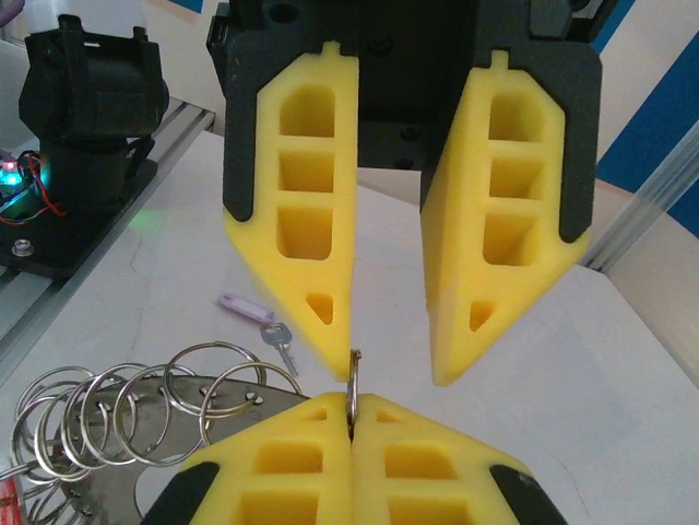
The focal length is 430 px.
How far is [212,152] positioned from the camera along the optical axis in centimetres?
55.5

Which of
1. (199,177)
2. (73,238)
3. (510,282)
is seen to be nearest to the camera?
(510,282)

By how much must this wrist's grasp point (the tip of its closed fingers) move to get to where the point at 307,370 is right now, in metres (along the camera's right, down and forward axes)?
(-0.032, 0.050, 0.241)

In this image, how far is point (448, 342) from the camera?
0.085 metres

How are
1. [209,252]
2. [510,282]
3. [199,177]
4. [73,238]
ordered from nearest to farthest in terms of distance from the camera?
1. [510,282]
2. [73,238]
3. [209,252]
4. [199,177]

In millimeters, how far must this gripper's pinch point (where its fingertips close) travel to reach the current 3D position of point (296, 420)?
20

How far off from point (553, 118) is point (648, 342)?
650mm

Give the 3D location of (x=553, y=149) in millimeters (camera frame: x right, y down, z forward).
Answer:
(41, -23, 86)

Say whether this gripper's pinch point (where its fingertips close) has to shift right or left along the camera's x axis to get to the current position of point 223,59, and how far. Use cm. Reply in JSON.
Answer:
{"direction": "left", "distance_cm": 3.4}

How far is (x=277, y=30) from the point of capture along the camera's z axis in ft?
0.290

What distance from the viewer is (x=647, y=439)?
0.426m

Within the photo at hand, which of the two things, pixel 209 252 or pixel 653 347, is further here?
pixel 653 347

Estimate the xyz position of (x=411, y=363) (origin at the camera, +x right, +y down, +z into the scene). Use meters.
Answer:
(0.057, 0.090, 0.384)

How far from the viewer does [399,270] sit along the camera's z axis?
1.636 ft

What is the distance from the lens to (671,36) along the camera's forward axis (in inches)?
23.18

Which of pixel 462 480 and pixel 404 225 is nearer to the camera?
pixel 462 480

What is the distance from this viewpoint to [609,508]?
1.112 feet

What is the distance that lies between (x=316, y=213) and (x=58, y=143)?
0.330 meters

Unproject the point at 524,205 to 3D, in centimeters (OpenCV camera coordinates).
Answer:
(3.5, -1.1, 8.4)

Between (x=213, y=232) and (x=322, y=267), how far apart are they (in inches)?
14.46

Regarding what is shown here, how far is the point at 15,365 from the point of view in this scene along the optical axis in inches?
10.04

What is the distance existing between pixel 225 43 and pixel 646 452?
0.497 metres

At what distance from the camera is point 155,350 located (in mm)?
298

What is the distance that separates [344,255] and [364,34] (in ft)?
0.185

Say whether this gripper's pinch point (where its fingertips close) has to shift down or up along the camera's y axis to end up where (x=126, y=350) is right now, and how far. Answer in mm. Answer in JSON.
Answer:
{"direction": "down", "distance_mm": 26}

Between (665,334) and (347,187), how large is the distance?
2.452ft
